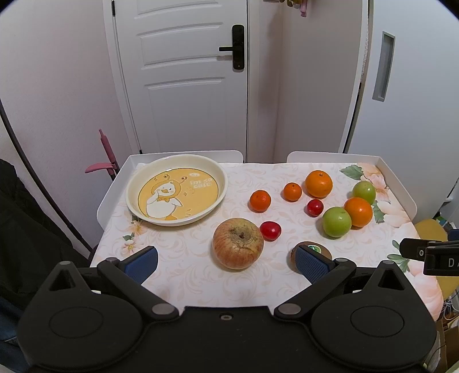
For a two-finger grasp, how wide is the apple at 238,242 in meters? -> 0.070 m
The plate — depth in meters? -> 0.425 m
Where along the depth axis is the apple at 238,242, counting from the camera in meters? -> 0.270 m
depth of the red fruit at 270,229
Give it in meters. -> 0.331 m
